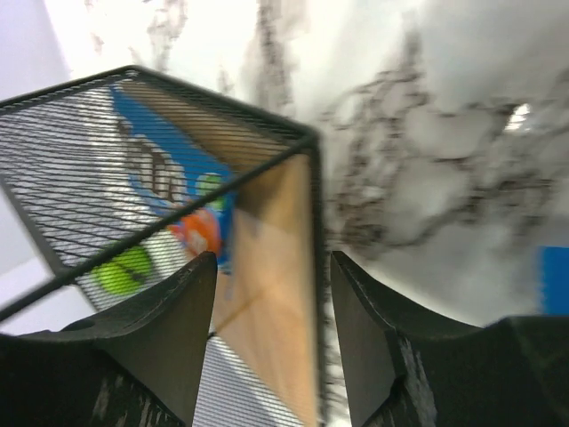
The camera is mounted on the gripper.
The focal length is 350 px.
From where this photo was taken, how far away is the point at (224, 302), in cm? approx. 29.1 cm
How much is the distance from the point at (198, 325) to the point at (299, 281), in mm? approx. 65 mm
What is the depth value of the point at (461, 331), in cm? approx. 6.4 cm
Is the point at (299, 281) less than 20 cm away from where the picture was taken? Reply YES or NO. YES
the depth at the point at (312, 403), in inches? approx. 10.3 in
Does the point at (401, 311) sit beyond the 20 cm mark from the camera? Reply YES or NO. NO
